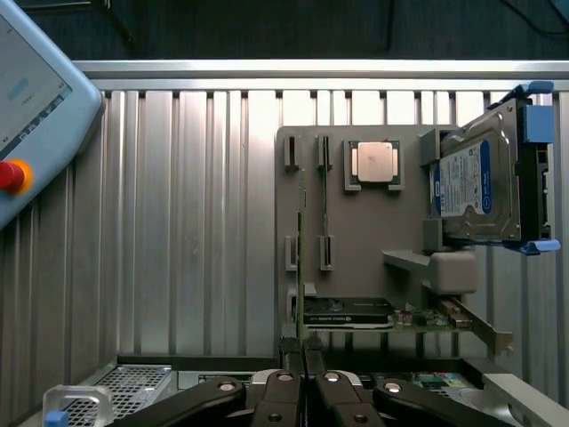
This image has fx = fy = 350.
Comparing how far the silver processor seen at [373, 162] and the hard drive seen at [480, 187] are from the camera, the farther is the silver processor.
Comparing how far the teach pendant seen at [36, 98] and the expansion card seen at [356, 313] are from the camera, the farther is the teach pendant.
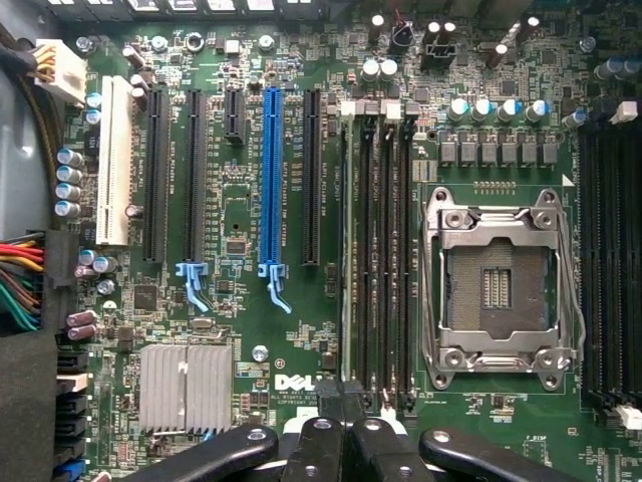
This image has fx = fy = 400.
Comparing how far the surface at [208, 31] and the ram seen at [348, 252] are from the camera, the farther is the surface at [208, 31].
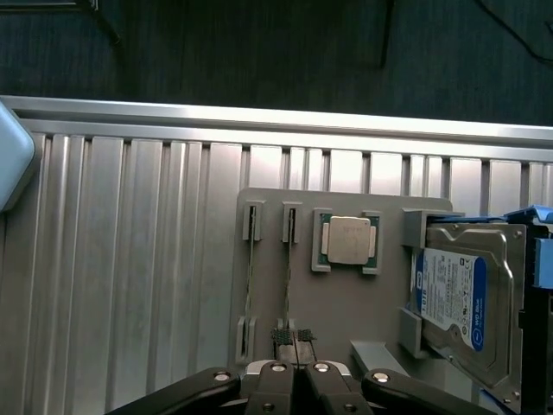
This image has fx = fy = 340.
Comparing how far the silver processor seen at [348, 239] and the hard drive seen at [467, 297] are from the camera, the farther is the silver processor.
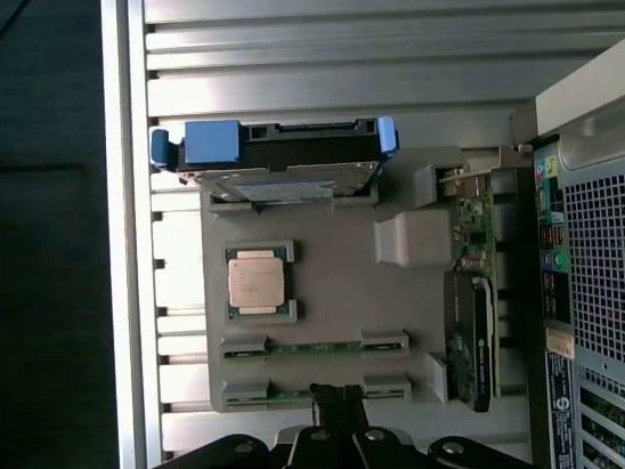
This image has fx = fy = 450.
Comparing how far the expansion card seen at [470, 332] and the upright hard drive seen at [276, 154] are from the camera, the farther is the expansion card.
